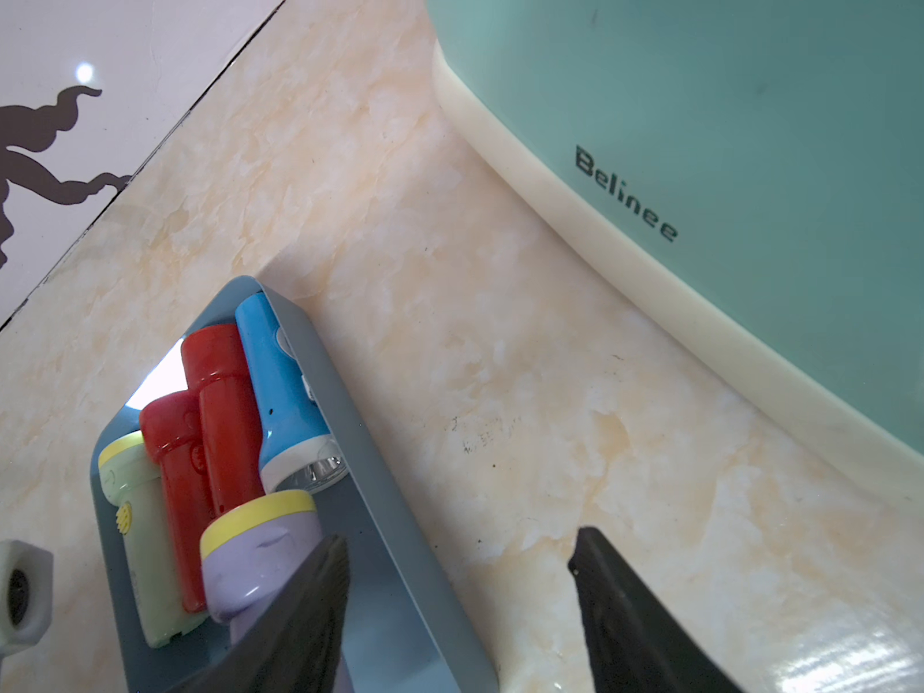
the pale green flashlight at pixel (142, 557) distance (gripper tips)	25.9 centimetres.
